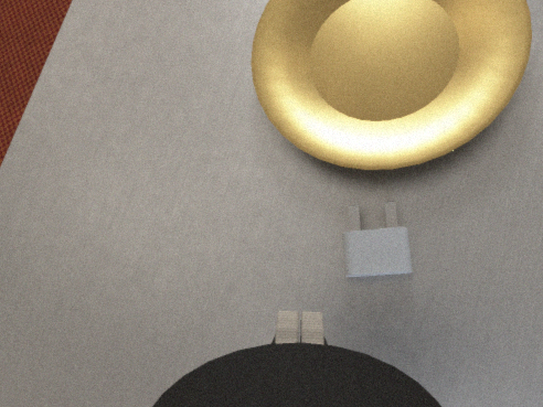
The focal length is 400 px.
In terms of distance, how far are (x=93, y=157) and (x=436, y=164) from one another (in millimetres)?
255

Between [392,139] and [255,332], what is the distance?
0.486 ft

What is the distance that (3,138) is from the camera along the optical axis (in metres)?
1.375

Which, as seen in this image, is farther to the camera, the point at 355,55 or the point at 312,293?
the point at 355,55

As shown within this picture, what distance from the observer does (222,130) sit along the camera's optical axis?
0.299m

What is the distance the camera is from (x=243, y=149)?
290 millimetres

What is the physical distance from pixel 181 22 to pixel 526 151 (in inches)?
10.67

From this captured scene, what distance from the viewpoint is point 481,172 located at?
0.778ft

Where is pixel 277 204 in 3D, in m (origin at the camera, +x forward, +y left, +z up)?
(0.272, -0.004, -0.001)

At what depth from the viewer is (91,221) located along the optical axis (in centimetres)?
31.3

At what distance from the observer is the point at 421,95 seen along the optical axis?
0.840 feet

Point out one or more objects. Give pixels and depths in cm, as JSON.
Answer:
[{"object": "charger", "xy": [375, 246], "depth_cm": 23.2}, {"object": "plate", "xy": [391, 53], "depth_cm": 26.9}]

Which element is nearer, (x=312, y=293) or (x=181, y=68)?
(x=312, y=293)

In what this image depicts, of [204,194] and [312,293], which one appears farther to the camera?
[204,194]

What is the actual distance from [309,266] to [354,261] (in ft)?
0.109

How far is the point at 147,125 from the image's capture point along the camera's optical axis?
32.0 cm

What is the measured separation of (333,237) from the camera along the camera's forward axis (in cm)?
25.5

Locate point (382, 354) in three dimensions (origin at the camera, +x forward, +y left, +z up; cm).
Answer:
(22.9, -6.5, -8.8)
